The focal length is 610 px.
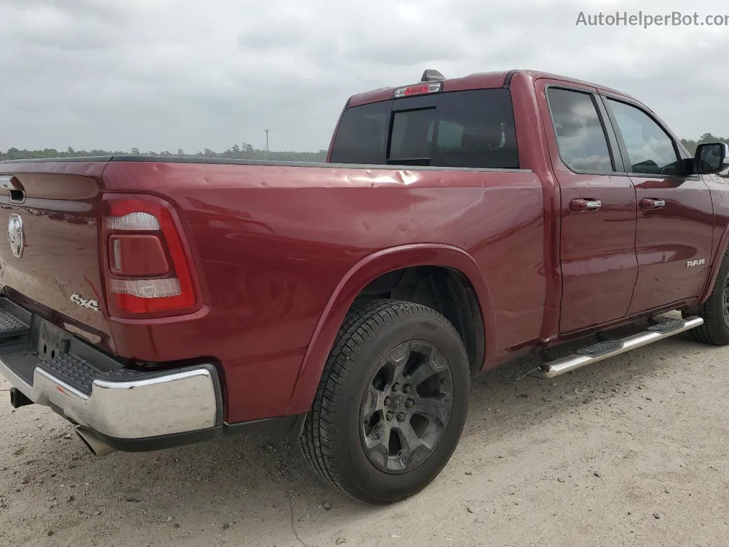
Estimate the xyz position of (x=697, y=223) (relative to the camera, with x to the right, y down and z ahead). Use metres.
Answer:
(2.31, -0.35, 4.20)

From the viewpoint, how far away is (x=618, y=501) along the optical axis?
8.66 feet

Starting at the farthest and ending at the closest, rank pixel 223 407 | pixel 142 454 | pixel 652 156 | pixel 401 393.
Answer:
pixel 652 156 → pixel 142 454 → pixel 401 393 → pixel 223 407

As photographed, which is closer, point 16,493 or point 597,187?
point 16,493

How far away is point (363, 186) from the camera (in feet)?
7.79

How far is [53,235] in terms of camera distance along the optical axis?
2201 mm

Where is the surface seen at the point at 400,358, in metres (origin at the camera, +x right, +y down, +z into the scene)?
(0.15, 0.36, 2.57)

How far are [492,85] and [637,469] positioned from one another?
6.97 ft

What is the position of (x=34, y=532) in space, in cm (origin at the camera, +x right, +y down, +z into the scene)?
(-133, 105, 248)

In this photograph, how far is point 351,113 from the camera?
426 centimetres

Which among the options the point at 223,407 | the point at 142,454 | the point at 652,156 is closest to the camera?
the point at 223,407

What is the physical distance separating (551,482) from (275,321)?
5.15 feet

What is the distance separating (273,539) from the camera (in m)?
2.44

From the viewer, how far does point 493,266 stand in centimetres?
288

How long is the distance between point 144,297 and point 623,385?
330 centimetres

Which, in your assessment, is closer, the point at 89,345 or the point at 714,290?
the point at 89,345

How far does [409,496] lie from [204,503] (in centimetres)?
90

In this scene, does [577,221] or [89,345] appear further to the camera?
[577,221]

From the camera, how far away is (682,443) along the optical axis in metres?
3.18

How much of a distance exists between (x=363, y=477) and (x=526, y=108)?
2062 mm

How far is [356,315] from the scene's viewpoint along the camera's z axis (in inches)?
98.2

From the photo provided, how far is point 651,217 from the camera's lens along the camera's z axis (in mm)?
3776

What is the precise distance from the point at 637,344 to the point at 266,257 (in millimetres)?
2694
